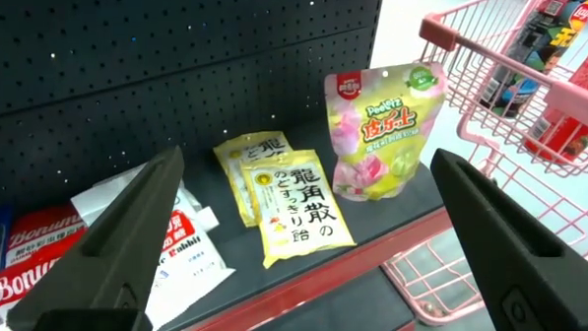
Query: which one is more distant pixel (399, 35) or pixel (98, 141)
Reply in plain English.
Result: Checking pixel (399, 35) against pixel (98, 141), the farther from the camera turns out to be pixel (399, 35).
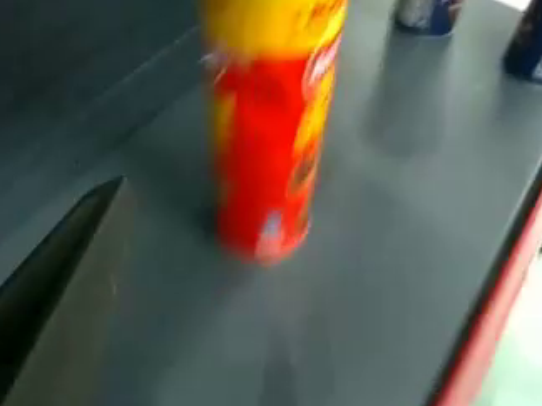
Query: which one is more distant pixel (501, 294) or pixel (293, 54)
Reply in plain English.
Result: Checking pixel (501, 294) against pixel (293, 54), the farther from the camera turns out to be pixel (501, 294).
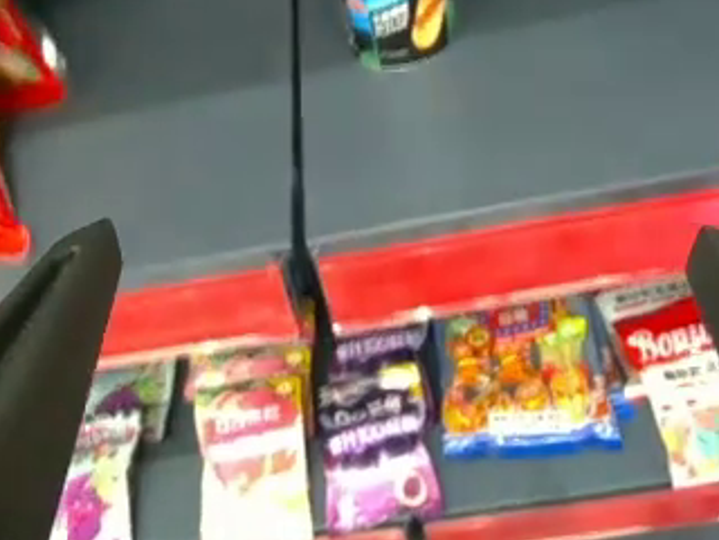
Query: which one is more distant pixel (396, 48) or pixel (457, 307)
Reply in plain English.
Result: Checking pixel (396, 48) against pixel (457, 307), the farther from the camera turns out to be pixel (396, 48).
